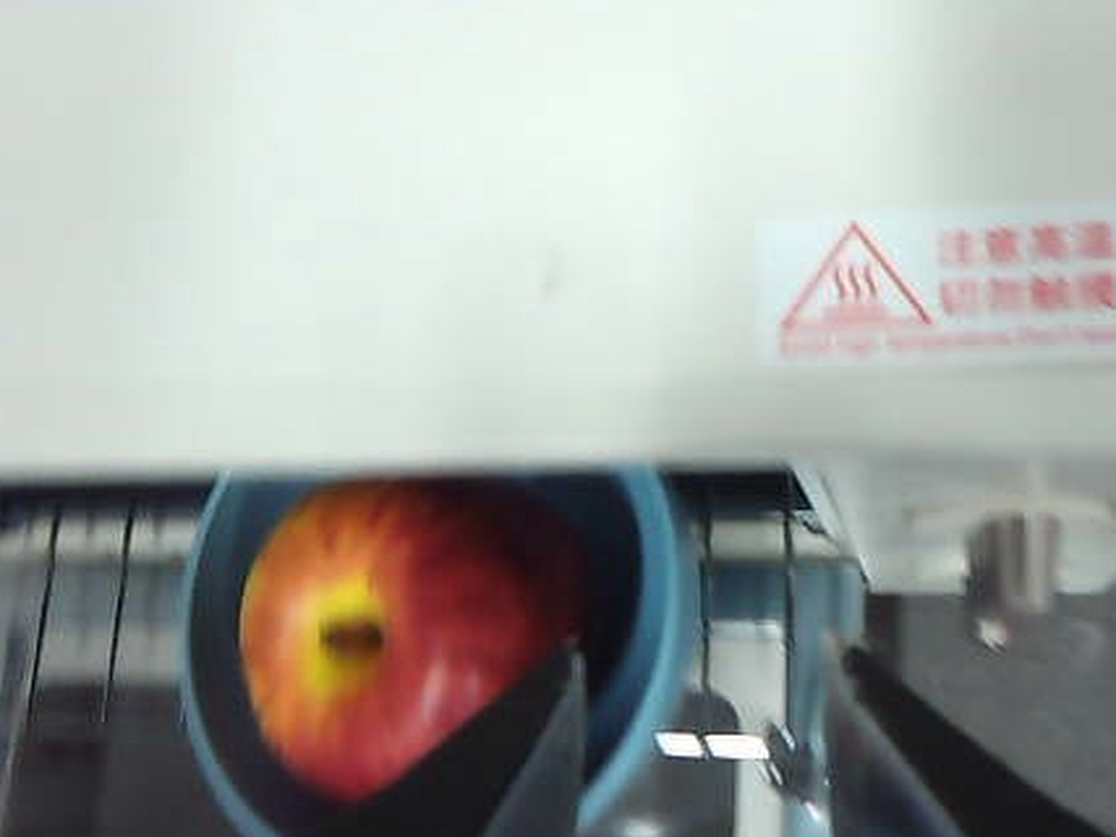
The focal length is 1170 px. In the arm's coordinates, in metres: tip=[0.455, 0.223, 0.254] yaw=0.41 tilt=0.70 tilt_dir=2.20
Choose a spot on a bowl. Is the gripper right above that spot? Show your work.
Bowl: pixel (644, 581)
Where the gripper would land: (752, 702)
Error right in the image: about -0.034 m
Error up in the image: about 0.034 m
Image right, in the arm's axes = (cos(yaw), sin(yaw)) = (cos(0.41), sin(0.41)) = (0.917, 0.399)
Image up, in the arm's axes = (-sin(yaw), cos(yaw)) = (-0.399, 0.917)
Move = error right * image right + error up * image up = -0.034 * (0.917, 0.399) + 0.034 * (-0.399, 0.917) = (-0.045, 0.018) m
New position = tip + move = (0.455, 0.223) + (-0.045, 0.018) = (0.410, 0.241) m
Distance to move = sqrt((-0.045)^2 + 0.018^2) = 0.048 m
Lined up (within 0.02 m)? 0.048 >= 0.02, so no
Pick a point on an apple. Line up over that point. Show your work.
Apple: pixel (393, 636)
Where the gripper would land: (752, 702)
Error right in the image: about -0.083 m
Error up in the image: about 0.020 m
Image right, in the arm's axes = (cos(yaw), sin(yaw)) = (cos(0.41), sin(0.41)) = (0.917, 0.399)
Image up, in the arm's axes = (-sin(yaw), cos(yaw)) = (-0.399, 0.917)
Move = error right * image right + error up * image up = -0.083 * (0.917, 0.399) + 0.020 * (-0.399, 0.917) = (-0.084, -0.015) m
New position = tip + move = (0.455, 0.223) + (-0.084, -0.015) = (0.371, 0.208) m
Distance to move = sqrt((-0.084)^2 + (-0.015)^2) = 0.085 m
Lined up already (within 0.02 m)? 0.085 >= 0.02, so no
